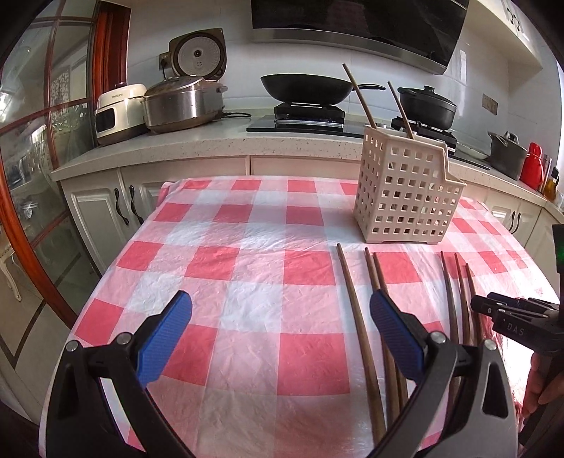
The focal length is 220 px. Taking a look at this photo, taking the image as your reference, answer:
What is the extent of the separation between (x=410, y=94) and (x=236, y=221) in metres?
0.719

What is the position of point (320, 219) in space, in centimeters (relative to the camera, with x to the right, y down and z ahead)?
(6.2, -1.9, 33.3)

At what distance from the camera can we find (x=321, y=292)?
216mm

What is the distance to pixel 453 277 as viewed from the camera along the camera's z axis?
22.2 centimetres

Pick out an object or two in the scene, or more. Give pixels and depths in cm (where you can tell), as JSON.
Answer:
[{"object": "rice cooker", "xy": [183, 102], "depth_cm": 55.1}, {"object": "red bottle", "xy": [532, 166]}, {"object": "cream perforated utensil holder", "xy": [405, 197], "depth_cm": 24.3}, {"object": "counter", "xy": [197, 141], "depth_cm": 41.9}, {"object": "wok", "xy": [307, 88], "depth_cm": 52.4}, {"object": "red-and-white checked tablecloth", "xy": [247, 268], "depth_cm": 24.3}]

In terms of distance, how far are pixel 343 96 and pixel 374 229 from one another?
0.523 m

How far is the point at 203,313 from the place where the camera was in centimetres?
19.0

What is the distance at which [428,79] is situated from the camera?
28.28 inches

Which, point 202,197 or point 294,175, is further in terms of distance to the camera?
point 294,175

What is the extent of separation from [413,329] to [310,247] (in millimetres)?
209

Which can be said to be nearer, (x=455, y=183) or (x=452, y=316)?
(x=452, y=316)

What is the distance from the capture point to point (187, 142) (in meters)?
0.419

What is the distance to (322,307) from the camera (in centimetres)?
20.0

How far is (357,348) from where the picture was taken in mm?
161

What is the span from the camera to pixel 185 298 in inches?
4.17

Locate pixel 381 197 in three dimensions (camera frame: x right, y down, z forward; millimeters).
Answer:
(122, -41, 241)

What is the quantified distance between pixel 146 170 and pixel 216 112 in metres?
0.382

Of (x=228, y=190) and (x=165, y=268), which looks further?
(x=228, y=190)
